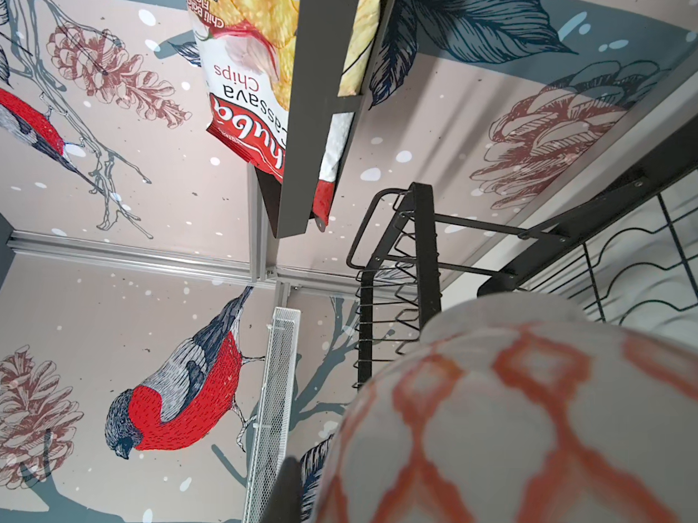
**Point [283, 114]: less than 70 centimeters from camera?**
yes

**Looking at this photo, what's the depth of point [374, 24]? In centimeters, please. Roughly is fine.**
24 centimeters

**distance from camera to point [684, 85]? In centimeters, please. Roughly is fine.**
39 centimeters

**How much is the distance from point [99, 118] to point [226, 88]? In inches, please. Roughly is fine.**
12 inches

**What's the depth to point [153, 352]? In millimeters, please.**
760 millimeters

